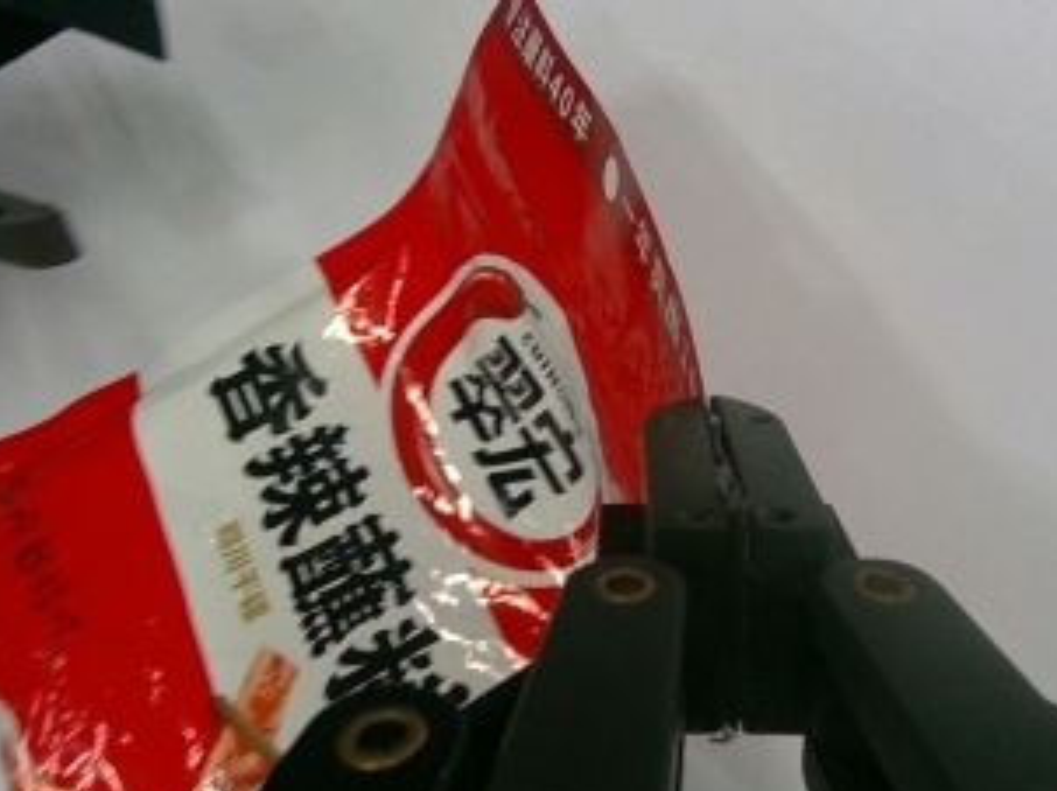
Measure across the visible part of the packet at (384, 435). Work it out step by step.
Physical size ≈ 17.8 cm
Endpoints: (0, 742), (651, 223)
Apparent size = √((651 - 0)² + (742 - 223)²) = 833 px
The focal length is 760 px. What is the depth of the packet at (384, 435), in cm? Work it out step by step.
Distance from the camera = focal length · physical size / apparent size = 760 · 17.8 / 833 = 16.2 cm
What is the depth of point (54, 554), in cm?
18.0
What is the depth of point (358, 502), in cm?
18.2
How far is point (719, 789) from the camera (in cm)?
15.1
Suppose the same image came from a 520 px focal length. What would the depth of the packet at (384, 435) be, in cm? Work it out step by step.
Distance from the camera = focal length · physical size / apparent size = 520 · 17.8 / 833 = 11.1 cm
